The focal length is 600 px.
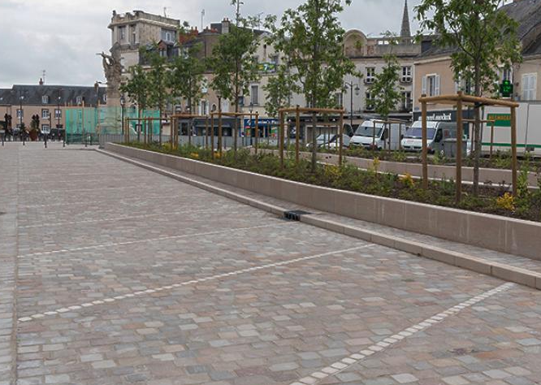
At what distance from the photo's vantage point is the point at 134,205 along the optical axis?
41.1 ft

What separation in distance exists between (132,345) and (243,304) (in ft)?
4.42

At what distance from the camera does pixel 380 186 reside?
1082 cm

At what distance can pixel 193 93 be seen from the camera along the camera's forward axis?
107 feet

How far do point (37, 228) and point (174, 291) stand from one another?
14.8ft

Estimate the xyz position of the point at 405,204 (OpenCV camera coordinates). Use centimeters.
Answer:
(205, 17, 925)

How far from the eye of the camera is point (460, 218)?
827 centimetres

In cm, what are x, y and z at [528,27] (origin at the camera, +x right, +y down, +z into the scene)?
(1676, -1078, 3923)

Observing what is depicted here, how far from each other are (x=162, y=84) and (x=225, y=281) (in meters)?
32.7

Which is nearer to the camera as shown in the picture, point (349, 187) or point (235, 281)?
point (235, 281)

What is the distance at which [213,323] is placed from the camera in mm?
5004

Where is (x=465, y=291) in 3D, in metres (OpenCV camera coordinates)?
(1.95, 0.99, 6.19)

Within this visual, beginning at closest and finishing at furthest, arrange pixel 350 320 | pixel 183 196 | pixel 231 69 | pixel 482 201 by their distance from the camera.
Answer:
pixel 350 320
pixel 482 201
pixel 183 196
pixel 231 69

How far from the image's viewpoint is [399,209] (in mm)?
9381

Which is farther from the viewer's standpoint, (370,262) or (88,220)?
(88,220)

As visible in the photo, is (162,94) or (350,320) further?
(162,94)

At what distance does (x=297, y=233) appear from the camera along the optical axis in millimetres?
9533

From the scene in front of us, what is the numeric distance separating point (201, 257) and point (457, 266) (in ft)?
10.1

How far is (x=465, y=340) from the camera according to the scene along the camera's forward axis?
187 inches

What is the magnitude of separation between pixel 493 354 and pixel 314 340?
1275 mm

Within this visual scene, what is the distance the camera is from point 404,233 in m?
9.02

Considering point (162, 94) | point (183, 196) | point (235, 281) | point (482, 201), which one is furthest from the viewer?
point (162, 94)

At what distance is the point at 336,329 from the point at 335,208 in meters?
6.10
